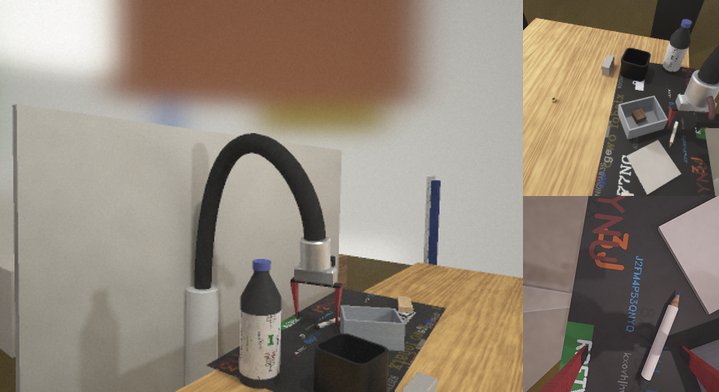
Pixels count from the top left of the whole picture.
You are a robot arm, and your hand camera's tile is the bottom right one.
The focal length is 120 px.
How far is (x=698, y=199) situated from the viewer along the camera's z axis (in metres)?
0.128

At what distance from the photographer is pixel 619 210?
128 mm

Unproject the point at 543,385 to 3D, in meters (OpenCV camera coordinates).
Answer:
(-0.592, 0.698, 0.892)

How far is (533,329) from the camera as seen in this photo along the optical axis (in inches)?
20.50

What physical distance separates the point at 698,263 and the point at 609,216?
0.108m

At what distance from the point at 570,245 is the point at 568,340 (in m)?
0.681

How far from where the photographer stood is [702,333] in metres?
0.118

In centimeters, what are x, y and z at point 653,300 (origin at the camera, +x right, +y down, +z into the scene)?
(3.4, 0.7, 12.1)

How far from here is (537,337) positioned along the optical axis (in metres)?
0.559

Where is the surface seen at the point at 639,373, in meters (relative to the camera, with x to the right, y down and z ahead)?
(0.019, 0.080, 0.116)

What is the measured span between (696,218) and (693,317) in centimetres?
10.5

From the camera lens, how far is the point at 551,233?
501 millimetres

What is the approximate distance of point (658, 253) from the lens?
0.125 meters

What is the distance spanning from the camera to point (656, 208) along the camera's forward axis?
128mm

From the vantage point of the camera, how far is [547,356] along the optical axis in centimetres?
67.6
